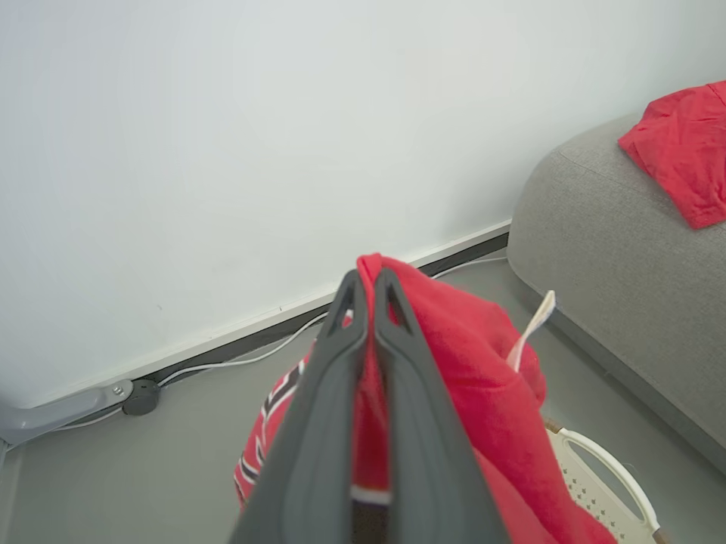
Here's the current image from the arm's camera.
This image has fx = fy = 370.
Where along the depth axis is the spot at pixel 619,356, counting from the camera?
Approximately 459mm

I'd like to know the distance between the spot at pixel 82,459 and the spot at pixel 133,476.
Approximately 94mm

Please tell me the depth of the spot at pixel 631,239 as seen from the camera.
Approximately 401mm

